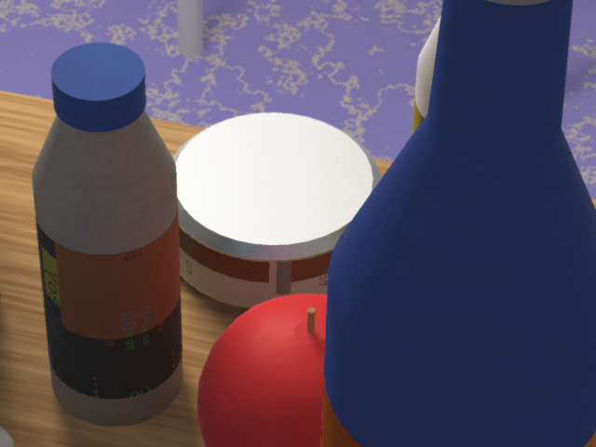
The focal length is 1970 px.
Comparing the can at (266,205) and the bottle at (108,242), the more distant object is the can.
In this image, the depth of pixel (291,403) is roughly 636 mm.
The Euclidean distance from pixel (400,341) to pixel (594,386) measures 54 mm.
